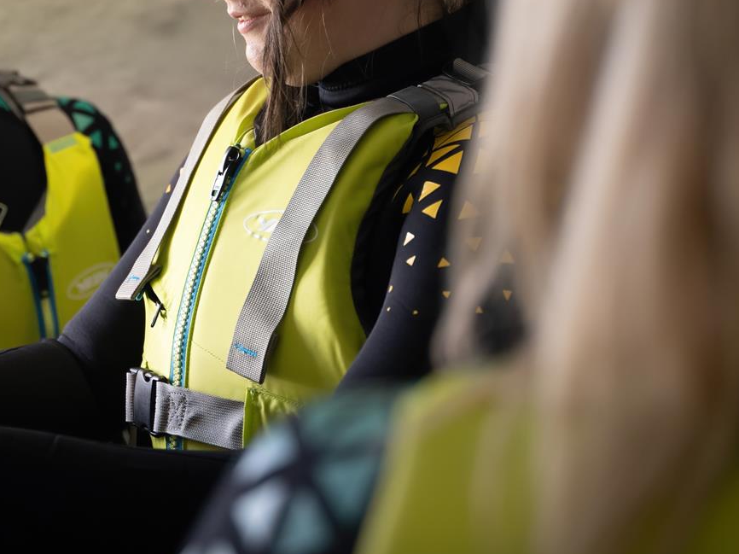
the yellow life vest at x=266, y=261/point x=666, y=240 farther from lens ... The yellow life vest at x=266, y=261.
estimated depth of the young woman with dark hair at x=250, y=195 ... 1130 millimetres.
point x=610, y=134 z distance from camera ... 599 millimetres.
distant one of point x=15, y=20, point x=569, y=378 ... Point x=15, y=20.
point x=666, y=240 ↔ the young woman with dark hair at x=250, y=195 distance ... 551 millimetres.
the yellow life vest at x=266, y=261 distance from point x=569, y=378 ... 470 millimetres.
